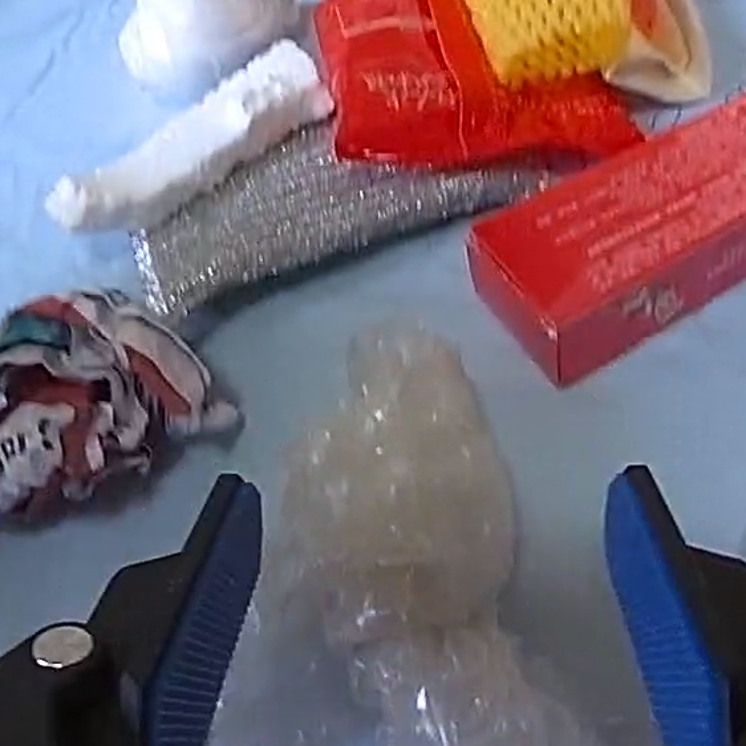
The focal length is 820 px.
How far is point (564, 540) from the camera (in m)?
0.175
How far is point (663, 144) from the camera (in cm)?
22.2
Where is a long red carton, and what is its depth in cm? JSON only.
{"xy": [587, 268], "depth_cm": 19.5}
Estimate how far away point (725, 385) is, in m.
0.195
